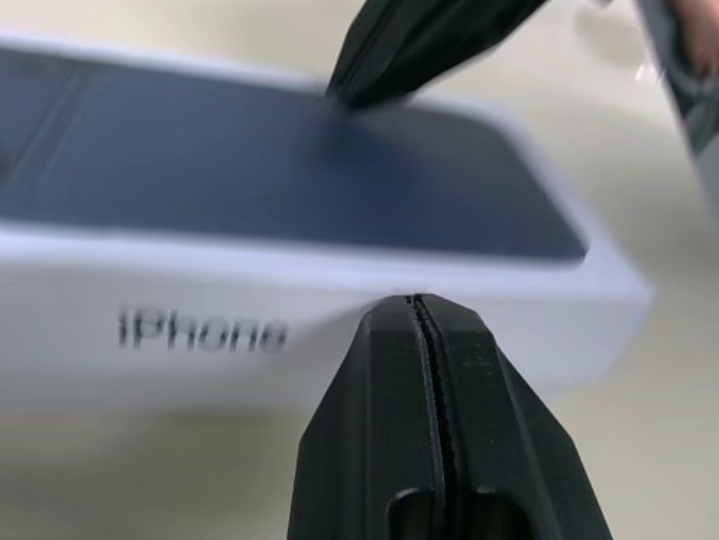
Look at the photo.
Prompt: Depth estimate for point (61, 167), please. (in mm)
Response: Somewhere near 105 mm.

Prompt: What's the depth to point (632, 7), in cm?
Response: About 32.0 cm.

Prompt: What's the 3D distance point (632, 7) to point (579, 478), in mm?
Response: About 338 mm.

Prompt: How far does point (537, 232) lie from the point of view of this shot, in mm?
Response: I'd estimate 123 mm.

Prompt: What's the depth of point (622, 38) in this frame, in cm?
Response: Depth: 29.4 cm.

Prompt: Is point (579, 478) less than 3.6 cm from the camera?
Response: Nope.

